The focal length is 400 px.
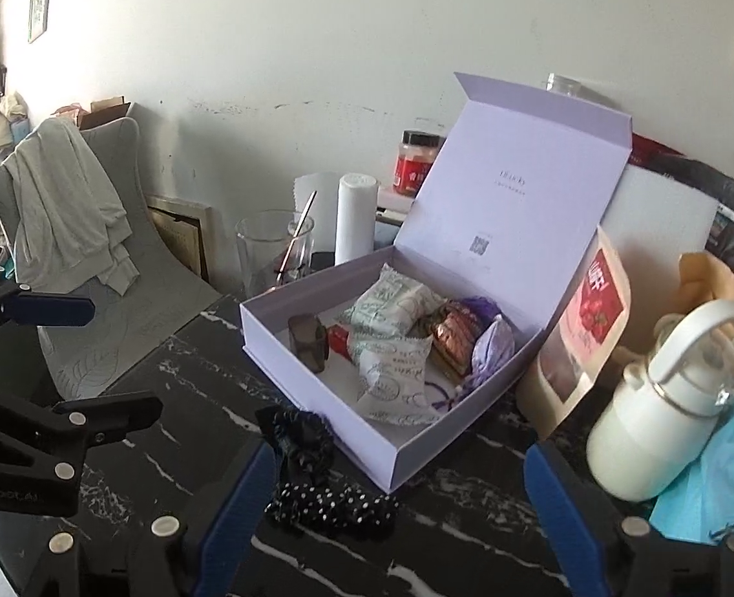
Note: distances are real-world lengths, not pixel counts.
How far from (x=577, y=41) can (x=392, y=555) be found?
0.675 meters

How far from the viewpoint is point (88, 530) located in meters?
0.221

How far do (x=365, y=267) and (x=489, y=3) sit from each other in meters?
0.468

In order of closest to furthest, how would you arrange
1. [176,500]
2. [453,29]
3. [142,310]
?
1. [176,500]
2. [453,29]
3. [142,310]

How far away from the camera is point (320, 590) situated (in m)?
0.216

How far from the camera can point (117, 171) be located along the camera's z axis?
0.844m

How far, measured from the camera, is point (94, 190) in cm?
78.3

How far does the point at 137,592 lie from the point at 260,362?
0.353m

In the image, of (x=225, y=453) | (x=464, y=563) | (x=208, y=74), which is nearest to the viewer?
(x=464, y=563)

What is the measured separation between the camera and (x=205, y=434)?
319 millimetres

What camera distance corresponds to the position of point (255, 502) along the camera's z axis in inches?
3.48

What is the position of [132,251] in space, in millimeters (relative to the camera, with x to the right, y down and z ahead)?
(-603, -131, 888)

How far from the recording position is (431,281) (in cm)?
47.6

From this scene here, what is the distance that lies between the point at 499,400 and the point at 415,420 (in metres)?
0.107

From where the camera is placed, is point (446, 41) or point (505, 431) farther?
point (446, 41)

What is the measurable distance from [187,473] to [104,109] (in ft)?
3.561

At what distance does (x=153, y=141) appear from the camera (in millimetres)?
971

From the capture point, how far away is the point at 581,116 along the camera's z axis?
0.348 metres

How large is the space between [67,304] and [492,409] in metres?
0.363

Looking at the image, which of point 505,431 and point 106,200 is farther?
point 106,200

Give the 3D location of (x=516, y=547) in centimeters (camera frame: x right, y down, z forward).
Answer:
(11.2, 18.9, 24.4)

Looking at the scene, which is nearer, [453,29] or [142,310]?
[453,29]

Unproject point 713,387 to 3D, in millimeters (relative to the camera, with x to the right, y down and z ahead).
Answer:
(240, 55, 192)
